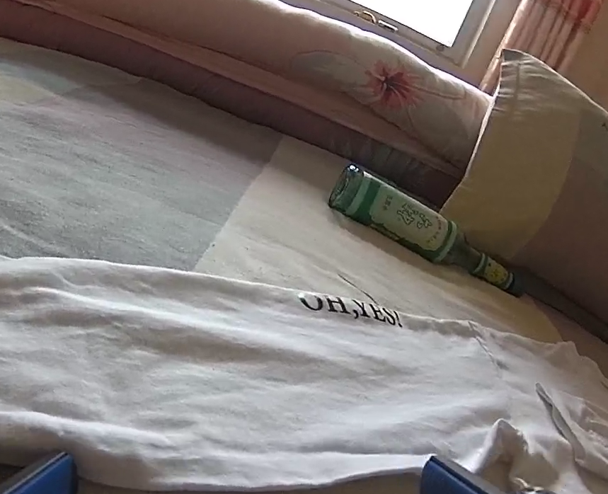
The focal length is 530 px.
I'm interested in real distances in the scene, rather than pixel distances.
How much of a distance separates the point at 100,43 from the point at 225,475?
0.801m

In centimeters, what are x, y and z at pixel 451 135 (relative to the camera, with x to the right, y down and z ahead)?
(22.2, -17.2, 76.6)

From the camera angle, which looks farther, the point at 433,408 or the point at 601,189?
the point at 601,189

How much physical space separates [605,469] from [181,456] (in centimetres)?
26.9

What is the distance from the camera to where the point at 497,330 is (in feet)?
1.383

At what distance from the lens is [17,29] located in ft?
2.498

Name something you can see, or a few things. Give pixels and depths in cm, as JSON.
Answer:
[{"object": "green bottle", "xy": [412, 221], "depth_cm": 52.0}]

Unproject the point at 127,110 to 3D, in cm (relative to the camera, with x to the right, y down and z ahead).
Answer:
(-19.2, -15.8, 55.3)

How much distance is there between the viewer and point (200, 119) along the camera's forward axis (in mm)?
664

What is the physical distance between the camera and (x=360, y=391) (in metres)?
0.248

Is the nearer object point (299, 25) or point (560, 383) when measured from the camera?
point (560, 383)

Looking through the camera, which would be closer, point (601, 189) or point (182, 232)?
point (182, 232)

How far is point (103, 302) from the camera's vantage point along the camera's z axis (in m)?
0.210

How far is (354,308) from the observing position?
12.53 inches

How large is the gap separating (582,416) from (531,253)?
27.8 cm

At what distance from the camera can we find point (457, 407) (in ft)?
0.892

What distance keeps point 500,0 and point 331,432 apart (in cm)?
262.8

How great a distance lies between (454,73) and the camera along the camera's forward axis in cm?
240.6
